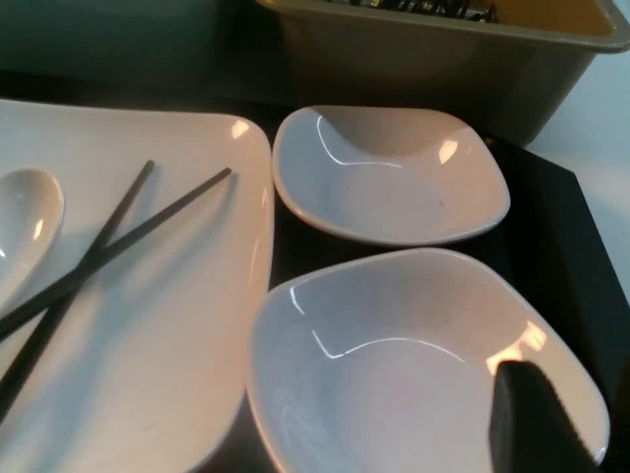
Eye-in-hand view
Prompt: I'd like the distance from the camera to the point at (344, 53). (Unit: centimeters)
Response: about 35.4 centimeters

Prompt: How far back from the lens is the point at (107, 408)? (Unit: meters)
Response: about 0.239 meters

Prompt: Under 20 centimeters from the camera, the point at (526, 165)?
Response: no

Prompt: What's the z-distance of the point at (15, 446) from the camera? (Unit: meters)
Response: about 0.228 meters

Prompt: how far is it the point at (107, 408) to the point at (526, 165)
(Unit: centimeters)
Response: about 25.3 centimeters

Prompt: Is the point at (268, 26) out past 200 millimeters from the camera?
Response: yes

